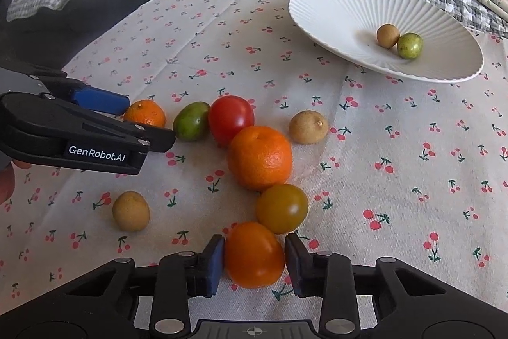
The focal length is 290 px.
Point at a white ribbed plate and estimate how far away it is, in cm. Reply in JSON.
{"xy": [340, 16], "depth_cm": 30.0}
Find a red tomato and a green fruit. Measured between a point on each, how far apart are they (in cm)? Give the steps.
Red tomato: at (230, 115), depth: about 20.7 cm
Green fruit: at (191, 125), depth: about 22.2 cm
Offset across the image: about 3.2 cm
Depth offset = 22.2 - 20.7 = 1.5 cm
Distance = sqrt(offset across the image^2 + depth offset^2) = sqrt(3.2^2 + 1.5^2) = 3.5 cm
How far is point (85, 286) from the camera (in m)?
0.07
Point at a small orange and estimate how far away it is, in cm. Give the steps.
Pixel: (260, 152)
Edges: (227, 158), (292, 158)
Span in the image = 292 - 227 = 65 px
True span: about 4.1 cm
Distance = focal length * true span / span in the image = 290 * 4.1 / 65 = 18.3 cm
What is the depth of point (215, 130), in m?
0.21
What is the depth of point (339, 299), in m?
0.07
